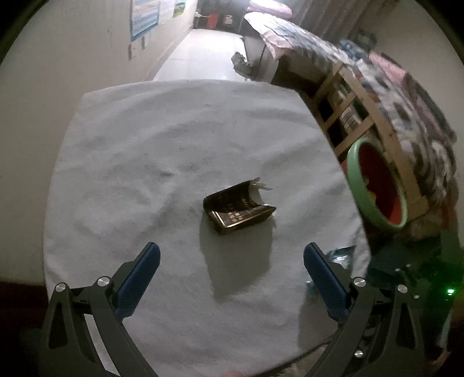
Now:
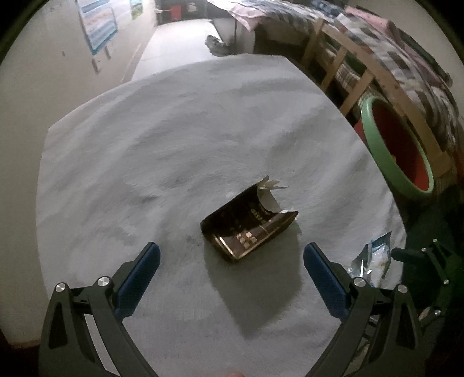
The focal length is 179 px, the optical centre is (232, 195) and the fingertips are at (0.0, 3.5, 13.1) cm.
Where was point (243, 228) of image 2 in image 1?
[234, 209]
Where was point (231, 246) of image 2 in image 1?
[223, 218]
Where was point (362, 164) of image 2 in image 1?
[337, 191]
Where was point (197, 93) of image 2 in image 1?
[219, 107]
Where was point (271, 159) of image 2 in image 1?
[263, 169]
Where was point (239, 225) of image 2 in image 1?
[231, 207]
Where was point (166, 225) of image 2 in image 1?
[175, 195]
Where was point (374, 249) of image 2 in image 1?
[335, 256]
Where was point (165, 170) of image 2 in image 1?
[183, 157]
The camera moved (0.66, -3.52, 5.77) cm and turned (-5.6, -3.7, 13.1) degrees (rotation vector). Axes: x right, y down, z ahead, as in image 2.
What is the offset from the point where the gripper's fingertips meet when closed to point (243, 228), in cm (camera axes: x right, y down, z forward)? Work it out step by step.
In image 1: (234, 209)
Lens distortion: small
Without the rotation = (234, 209) rotated by (5.6, 3.7, -13.1) degrees = (247, 190)
Shift in y = 190 − 228 = -38 px
Pixels from centre = 190 − 195 = -5 px
Depth = (focal length × move down − pixels from centre × move ahead) ÷ shift = (179 × (-3.52) − (-5) × 5.77) ÷ (-38) = (-630.08 − (-28.85)) ÷ (-38) = -601.23 ÷ (-38) = 15.8 cm
Right of the camera = (x − centre x) × depth ÷ focal length = (243 − 232) × 15.8 ÷ 179 = 1.0 cm
Down from the camera = (y − centre y) × depth ÷ focal length = (228 − 195) × 15.8 ÷ 179 = 2.9 cm
From the fingertips = (right, down, depth) − fingertips = (1.0, 2.9, 15.8) − (0.0, 3.5, 13.1) = (1.0, -0.6, 2.7) cm
Between the fingers? no
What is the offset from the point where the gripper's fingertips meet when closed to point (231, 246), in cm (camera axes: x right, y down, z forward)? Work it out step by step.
In image 1: (223, 218)
Lens distortion: small
Without the rotation = (223, 218) rotated by (5.6, 3.7, -13.1) degrees = (238, 201)
Shift in y = 201 − 246 = -45 px
Pixels from centre = 201 − 195 = 6 px
Depth = (focal length × move down − pixels from centre × move ahead) ÷ shift = (179 × (-3.52) − 6 × 5.77) ÷ (-45) = (-630.08 − 34.62) ÷ (-45) = -664.7 ÷ (-45) = 14.8 cm
Right of the camera = (x − centre x) × depth ÷ focal length = (231 − 232) × 14.8 ÷ 179 = -0.1 cm
Down from the camera = (y − centre y) × depth ÷ focal length = (246 − 195) × 14.8 ÷ 179 = 4.2 cm
From the fingertips = (right, down, depth) − fingertips = (-0.1, 4.2, 14.8) − (0.0, 3.5, 13.1) = (-0.1, 0.7, 1.7) cm
Between the fingers? maybe
